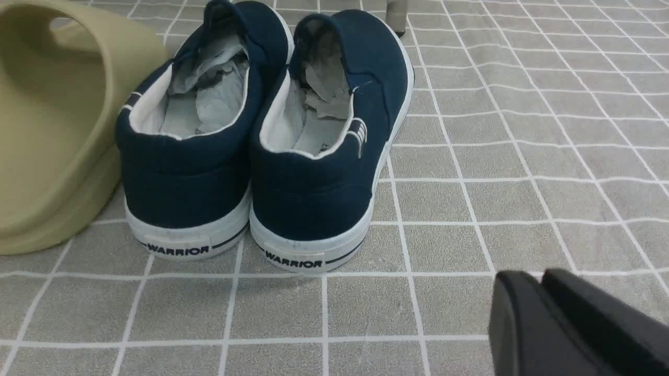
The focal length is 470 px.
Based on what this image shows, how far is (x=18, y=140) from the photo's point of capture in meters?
0.31

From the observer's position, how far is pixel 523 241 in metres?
0.29

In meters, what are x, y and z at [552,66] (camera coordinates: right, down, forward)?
(0.211, -0.122, 0.461)

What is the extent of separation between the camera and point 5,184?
291 millimetres

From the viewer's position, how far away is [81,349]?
23.2 cm

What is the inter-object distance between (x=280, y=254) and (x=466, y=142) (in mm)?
183

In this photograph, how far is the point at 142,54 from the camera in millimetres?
344

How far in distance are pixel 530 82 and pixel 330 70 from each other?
23.4 centimetres

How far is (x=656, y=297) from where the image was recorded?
0.27 m

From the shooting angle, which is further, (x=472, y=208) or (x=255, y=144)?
(x=472, y=208)

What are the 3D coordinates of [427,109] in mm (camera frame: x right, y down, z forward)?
(78, -70, 398)

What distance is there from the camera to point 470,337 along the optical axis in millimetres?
244

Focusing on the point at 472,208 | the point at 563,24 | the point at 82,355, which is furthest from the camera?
the point at 563,24

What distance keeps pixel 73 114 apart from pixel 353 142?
21.8cm

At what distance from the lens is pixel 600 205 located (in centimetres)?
32.1

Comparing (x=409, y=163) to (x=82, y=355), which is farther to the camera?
(x=409, y=163)

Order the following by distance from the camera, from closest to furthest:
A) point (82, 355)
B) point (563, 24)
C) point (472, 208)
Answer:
1. point (82, 355)
2. point (472, 208)
3. point (563, 24)

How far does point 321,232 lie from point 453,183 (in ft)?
0.41

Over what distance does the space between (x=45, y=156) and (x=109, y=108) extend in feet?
0.20

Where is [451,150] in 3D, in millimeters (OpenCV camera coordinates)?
(89, -32, 359)

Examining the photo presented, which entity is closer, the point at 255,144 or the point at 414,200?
the point at 255,144

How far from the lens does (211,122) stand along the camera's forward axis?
11.30 inches

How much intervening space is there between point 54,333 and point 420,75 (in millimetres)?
348
